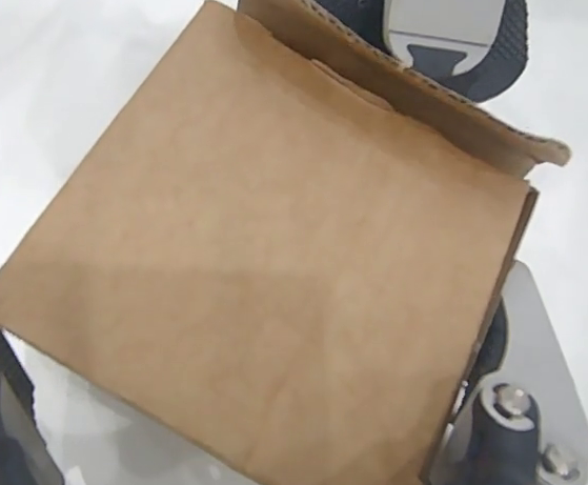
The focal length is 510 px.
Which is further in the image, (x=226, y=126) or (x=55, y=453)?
(x=55, y=453)

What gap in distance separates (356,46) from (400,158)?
0.03m

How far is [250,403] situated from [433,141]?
64 mm

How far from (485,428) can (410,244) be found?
1.37 inches

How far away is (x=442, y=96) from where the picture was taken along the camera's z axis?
10.5cm

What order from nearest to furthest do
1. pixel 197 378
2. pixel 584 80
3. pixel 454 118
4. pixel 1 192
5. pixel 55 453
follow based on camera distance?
pixel 197 378
pixel 454 118
pixel 55 453
pixel 1 192
pixel 584 80

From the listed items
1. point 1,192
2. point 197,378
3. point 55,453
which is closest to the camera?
point 197,378

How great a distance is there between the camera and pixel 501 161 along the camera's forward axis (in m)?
0.11

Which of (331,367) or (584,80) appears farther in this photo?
(584,80)

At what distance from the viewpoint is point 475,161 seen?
0.11 meters

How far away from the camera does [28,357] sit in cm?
14.5

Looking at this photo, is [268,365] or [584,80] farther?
[584,80]

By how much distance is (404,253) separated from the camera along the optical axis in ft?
0.33

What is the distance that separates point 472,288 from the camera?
10.1cm

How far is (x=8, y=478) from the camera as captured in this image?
0.07 metres

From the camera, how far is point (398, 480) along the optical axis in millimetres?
91

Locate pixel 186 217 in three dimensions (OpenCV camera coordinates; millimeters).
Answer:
(-19, -5, 90)

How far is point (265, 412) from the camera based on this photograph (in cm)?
8.8

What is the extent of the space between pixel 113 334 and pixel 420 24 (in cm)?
7.5

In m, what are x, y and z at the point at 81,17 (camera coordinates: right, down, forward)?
(-0.083, -0.089, 0.188)

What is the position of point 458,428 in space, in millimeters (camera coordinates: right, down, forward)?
(28, 31, 88)

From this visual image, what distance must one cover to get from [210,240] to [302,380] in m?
0.03

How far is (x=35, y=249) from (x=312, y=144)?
0.184 ft
